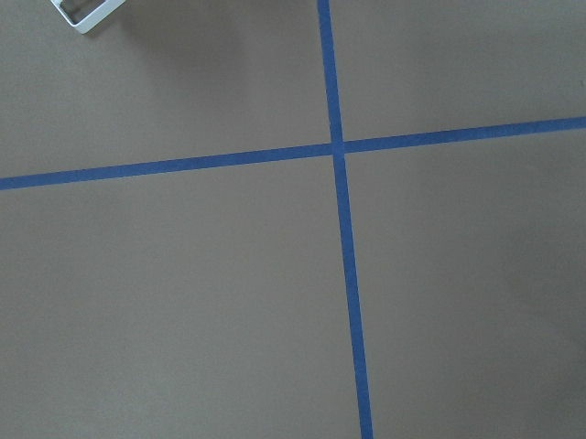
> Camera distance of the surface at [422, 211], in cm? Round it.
35
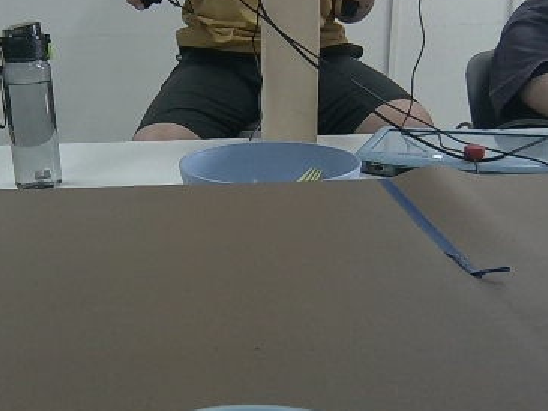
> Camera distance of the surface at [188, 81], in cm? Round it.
154
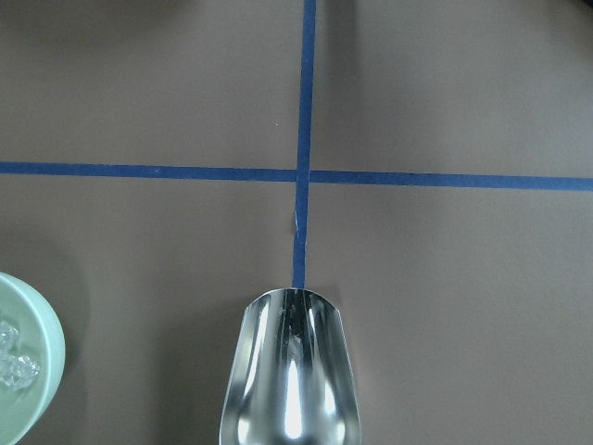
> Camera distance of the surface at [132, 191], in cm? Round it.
35
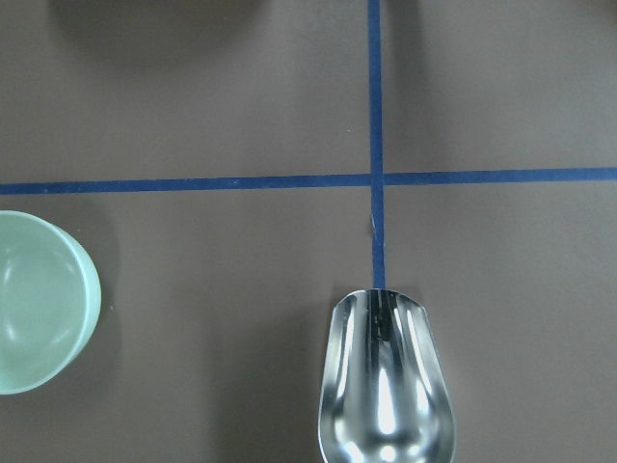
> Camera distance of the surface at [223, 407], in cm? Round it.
37
